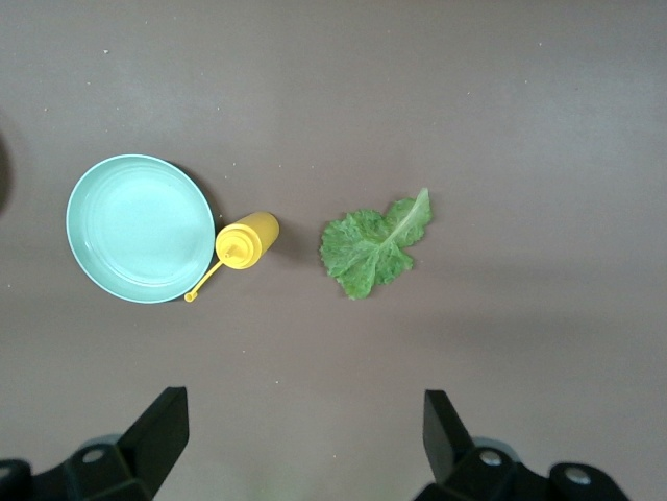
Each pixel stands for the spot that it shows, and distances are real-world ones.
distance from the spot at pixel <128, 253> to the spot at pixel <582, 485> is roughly 0.58 metres
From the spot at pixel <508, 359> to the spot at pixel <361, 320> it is 0.22 metres.
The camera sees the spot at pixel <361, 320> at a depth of 0.58 metres.
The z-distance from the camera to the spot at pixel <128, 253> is 0.55 metres.
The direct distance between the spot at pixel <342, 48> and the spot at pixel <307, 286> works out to 0.31 metres.
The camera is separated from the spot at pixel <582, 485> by 0.09 metres.
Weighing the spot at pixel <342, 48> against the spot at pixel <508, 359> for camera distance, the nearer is the spot at pixel <342, 48>.
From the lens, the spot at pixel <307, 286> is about 0.57 metres away.
